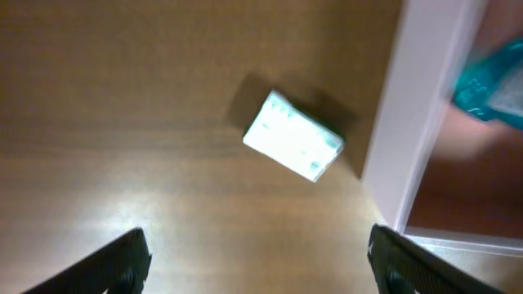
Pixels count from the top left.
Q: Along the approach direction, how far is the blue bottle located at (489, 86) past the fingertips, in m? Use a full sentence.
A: For the fingertips to be even with the blue bottle located at (489, 86), the arm must advance 0.159 metres.
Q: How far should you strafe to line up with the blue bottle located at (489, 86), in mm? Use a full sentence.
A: Taken left-right from the claw, the blue bottle located at (489, 86) is located 198 millimetres to the right.
